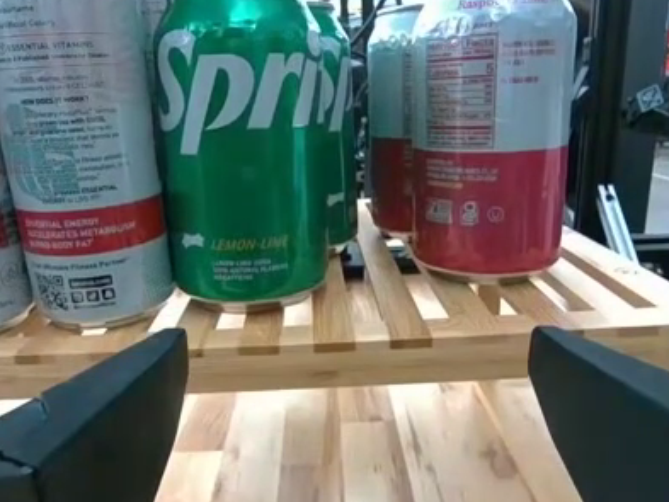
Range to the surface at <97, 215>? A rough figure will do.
Around 20 centimeters.

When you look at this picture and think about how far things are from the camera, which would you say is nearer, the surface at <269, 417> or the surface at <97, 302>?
The surface at <97, 302>.

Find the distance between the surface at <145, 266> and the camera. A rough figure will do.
Around 21 centimeters.

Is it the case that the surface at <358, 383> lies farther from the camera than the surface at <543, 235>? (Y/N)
N.

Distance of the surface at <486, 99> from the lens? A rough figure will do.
Around 22 centimeters.

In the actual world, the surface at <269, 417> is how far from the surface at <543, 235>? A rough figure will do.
Around 29 centimeters.

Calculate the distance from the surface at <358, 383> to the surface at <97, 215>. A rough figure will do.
Around 11 centimeters.

